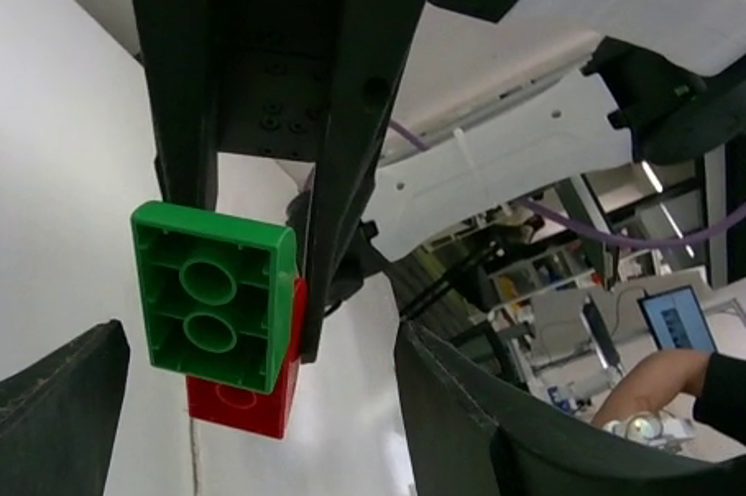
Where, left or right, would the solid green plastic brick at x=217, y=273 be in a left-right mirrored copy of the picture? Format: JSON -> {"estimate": "right"}
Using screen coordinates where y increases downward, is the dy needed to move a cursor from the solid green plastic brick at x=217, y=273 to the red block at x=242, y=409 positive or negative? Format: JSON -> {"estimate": "positive"}
